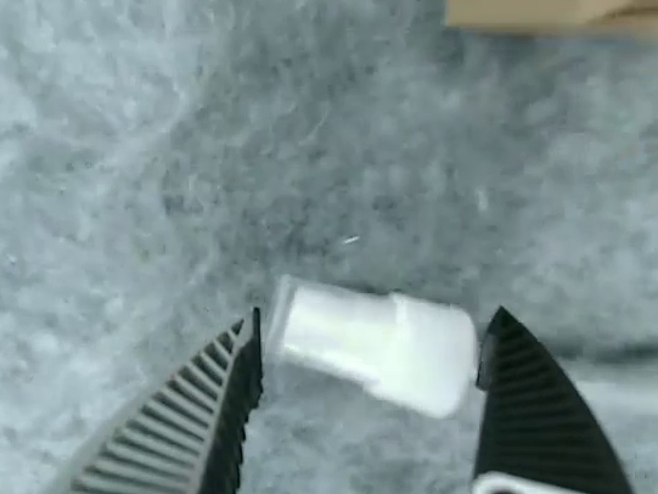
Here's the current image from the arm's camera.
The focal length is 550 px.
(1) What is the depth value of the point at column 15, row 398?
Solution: The distance between the camera and the point at column 15, row 398 comes out to 5 in.
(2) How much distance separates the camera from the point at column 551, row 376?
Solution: The camera is separated from the point at column 551, row 376 by 4 in.
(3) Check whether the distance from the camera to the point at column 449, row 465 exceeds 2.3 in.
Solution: yes
